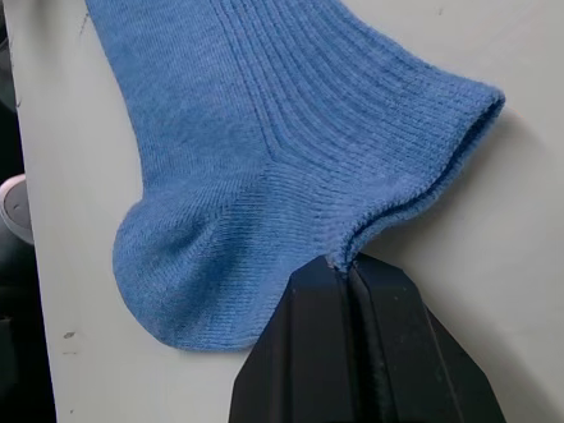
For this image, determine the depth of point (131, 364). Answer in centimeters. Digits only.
13.9
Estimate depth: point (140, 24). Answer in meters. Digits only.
0.175
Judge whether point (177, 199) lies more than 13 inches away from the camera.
No.
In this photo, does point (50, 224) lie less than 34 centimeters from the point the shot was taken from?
Yes.
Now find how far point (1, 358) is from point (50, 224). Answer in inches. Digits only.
5.3
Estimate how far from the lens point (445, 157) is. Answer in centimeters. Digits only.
9.7
